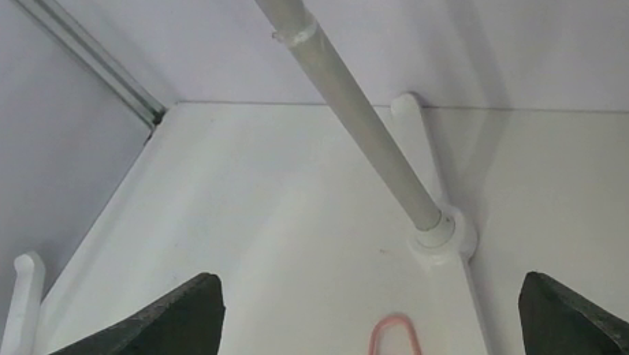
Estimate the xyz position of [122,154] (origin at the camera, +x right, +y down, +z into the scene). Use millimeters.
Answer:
(-287, -32, 932)

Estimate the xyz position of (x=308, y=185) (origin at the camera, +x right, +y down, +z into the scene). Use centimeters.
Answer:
(-0.5, 0.9, 65.2)

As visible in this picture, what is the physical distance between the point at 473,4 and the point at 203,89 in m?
0.45

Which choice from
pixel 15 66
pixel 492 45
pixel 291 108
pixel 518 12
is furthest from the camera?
pixel 15 66

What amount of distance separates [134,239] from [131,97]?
10.17 inches

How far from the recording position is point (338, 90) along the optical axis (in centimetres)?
37.3

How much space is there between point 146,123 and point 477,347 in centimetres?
67.5

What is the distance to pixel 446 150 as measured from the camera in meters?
0.58

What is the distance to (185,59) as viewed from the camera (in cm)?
78.6

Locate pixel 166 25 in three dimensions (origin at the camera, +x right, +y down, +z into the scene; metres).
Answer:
(-0.174, -0.180, 0.737)

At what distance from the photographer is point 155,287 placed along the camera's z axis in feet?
2.23

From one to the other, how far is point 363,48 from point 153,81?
0.39m

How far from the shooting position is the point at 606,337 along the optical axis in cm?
9.2

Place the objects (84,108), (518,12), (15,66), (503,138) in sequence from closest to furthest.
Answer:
(518,12), (503,138), (15,66), (84,108)

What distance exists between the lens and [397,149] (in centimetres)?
42.2

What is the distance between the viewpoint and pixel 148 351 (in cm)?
10.1

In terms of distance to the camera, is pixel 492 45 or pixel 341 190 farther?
pixel 341 190

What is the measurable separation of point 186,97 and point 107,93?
0.12 m

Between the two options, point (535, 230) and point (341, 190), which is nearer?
point (535, 230)

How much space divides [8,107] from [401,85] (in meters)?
0.52

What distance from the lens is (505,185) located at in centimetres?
52.2

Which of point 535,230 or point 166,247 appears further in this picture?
point 166,247

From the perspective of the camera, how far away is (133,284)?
70.1cm
